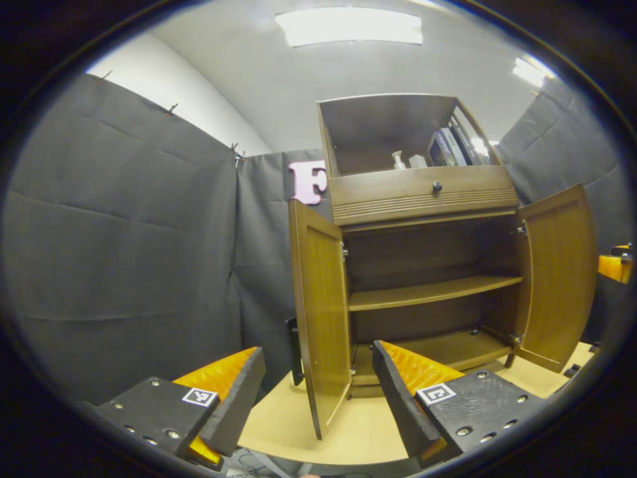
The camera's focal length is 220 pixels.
Report the point-to-point distance between the spot at [398, 125] and the brown wooden shoe cabinet located at [422, 192].
(1) 695 mm
(2) 1047 mm
-> (1)
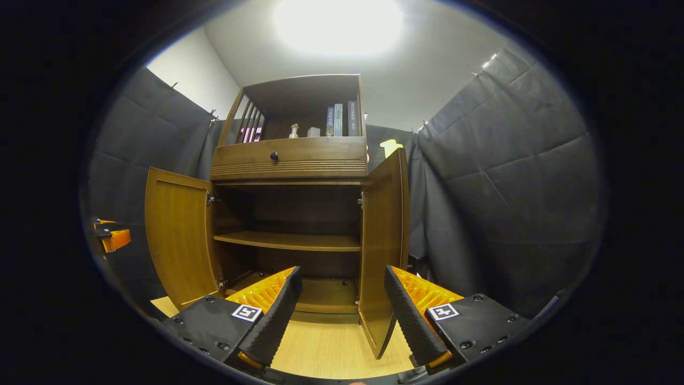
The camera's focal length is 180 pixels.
Report the point-to-point distance between the spot at [429, 189] and the brown wooden shoe cabinet located at [292, 158].
(1) 1071 mm
(2) 2021 mm
-> (1)
